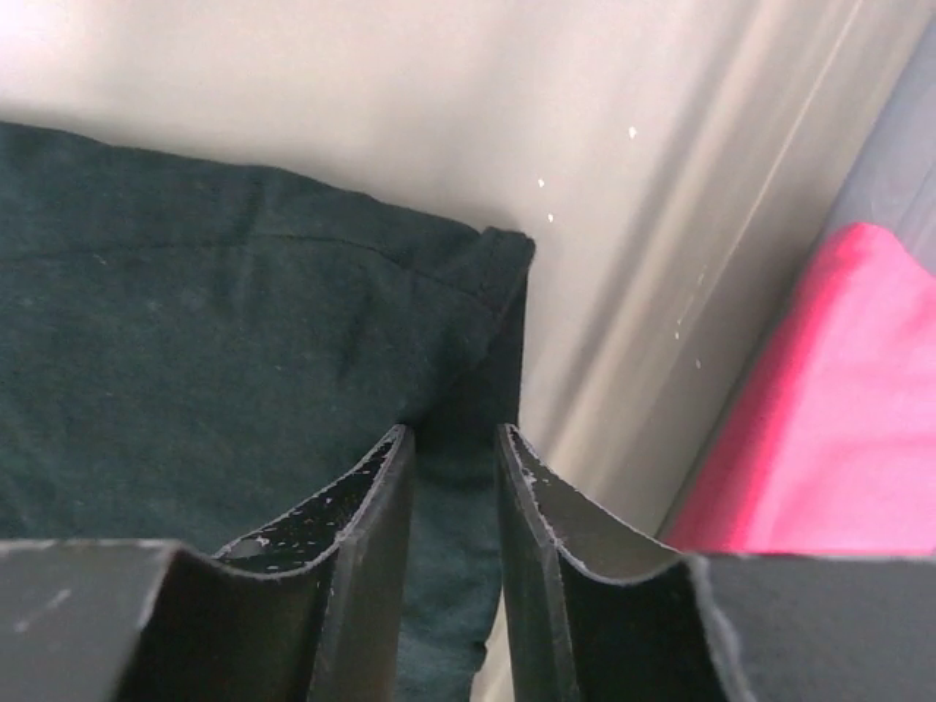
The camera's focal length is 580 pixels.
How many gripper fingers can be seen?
Two fingers
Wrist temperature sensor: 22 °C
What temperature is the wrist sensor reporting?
The wrist sensor is reporting 22 °C.
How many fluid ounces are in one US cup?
There are 8 US fluid ounces in one US cup.
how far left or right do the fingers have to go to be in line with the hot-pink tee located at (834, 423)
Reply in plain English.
I need to move sideways to line up with the hot-pink tee located at (834, 423), and the move is 99 millimeters right.
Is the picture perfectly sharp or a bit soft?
A bit soft
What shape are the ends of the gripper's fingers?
They taper to narrow tips.
